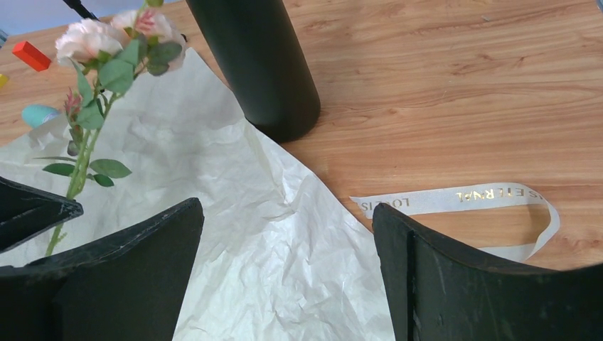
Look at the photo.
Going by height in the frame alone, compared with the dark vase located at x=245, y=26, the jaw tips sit lower.
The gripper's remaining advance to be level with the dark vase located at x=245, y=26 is 179 mm.
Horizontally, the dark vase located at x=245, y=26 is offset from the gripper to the left.
